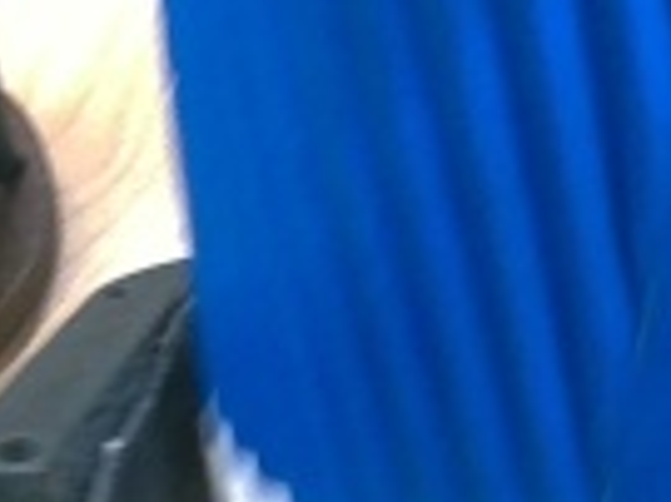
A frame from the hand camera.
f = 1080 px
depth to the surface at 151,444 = 7.8 centimetres
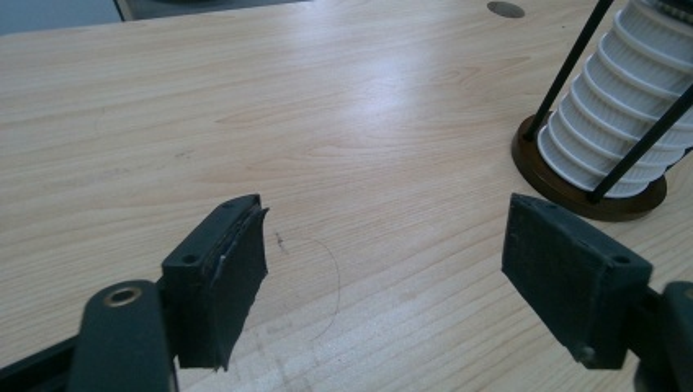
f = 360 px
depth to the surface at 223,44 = 33.4 centimetres
